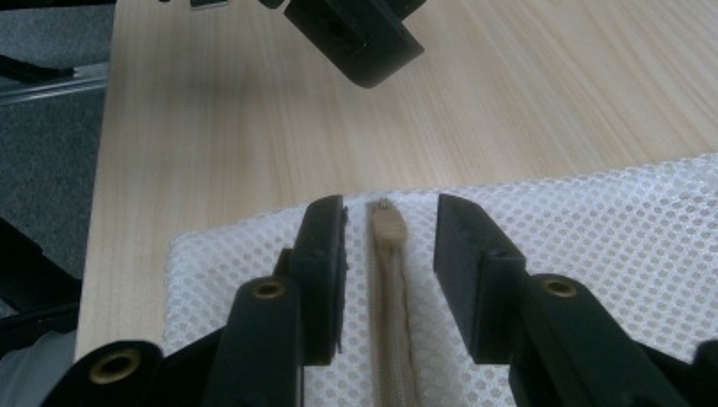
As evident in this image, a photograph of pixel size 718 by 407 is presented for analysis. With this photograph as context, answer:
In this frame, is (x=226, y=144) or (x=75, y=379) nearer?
(x=75, y=379)

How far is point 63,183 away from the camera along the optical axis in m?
0.934

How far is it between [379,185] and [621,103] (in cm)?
12.0

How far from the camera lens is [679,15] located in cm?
20.4

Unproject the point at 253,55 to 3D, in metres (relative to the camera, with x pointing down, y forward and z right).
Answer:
(-0.076, 0.197, -0.055)

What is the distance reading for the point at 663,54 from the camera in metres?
0.191

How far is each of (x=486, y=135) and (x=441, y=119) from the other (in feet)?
0.069

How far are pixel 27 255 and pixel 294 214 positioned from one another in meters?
0.281

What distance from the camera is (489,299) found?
72mm

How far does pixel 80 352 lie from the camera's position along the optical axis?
0.439 feet

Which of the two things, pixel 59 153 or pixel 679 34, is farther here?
pixel 59 153

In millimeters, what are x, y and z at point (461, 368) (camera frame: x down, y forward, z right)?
(50, 118, 31)

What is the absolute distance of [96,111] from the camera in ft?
3.406

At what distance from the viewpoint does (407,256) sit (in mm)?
136

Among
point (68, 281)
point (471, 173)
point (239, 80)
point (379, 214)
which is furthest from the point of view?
point (68, 281)

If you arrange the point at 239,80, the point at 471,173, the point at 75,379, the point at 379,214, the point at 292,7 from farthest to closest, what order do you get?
the point at 239,80 > the point at 471,173 > the point at 379,214 > the point at 292,7 > the point at 75,379

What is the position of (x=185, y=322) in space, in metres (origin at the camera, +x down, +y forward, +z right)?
(0.037, 0.119, -0.054)

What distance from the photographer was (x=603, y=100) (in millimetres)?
179

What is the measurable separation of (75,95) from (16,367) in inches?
44.95

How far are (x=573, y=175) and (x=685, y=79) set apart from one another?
0.086 metres

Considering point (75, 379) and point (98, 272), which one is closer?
point (75, 379)

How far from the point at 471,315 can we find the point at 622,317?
0.083 metres

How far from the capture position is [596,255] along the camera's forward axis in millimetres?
138
